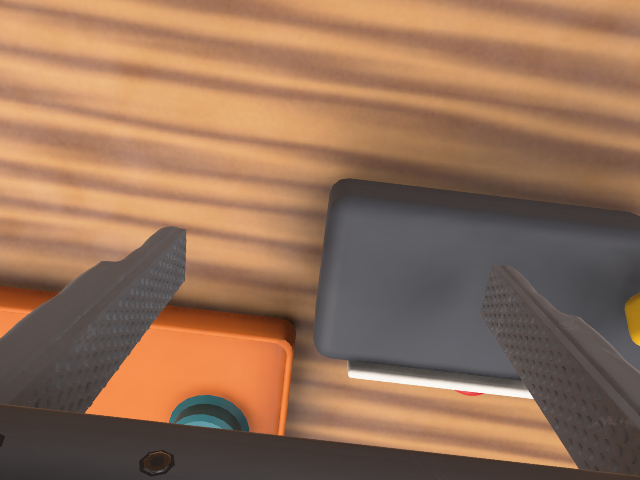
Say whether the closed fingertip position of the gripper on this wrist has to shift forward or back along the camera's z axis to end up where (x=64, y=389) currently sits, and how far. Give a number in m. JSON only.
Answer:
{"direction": "back", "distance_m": 0.095}

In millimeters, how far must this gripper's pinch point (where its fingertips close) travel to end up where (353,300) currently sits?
38

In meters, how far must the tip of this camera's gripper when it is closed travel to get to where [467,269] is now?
0.070

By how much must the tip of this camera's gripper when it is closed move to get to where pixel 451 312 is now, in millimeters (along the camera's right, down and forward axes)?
(59, 22, 33)

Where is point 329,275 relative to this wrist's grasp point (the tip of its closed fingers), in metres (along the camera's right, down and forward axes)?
(-0.002, 0.004, 0.032)

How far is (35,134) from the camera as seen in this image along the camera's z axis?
0.917 feet

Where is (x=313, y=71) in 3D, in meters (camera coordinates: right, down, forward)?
(-0.004, -0.092, 0.265)

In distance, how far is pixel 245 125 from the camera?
0.275 m

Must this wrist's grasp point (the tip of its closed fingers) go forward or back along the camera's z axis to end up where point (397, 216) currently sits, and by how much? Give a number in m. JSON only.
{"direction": "forward", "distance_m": 0.020}

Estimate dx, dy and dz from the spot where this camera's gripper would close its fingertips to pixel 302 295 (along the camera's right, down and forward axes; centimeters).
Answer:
(-1.8, 2.1, 9.8)

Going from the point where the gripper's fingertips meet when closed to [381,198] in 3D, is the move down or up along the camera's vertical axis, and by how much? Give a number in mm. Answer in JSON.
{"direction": "up", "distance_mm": 34}

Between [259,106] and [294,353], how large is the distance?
158mm

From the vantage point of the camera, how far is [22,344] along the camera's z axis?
109 millimetres

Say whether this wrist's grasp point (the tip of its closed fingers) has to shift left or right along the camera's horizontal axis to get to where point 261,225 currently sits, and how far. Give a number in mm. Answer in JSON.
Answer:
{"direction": "left", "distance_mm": 42}

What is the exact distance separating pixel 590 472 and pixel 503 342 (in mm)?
111

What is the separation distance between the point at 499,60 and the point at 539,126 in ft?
0.142

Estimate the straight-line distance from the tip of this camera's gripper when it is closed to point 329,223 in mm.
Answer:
35

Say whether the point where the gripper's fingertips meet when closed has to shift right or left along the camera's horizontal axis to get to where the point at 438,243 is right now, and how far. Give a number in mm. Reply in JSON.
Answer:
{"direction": "right", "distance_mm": 49}

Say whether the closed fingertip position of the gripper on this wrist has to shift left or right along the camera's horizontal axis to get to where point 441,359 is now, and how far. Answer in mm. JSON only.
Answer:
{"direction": "right", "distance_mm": 56}

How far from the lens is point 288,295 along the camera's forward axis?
0.306 meters
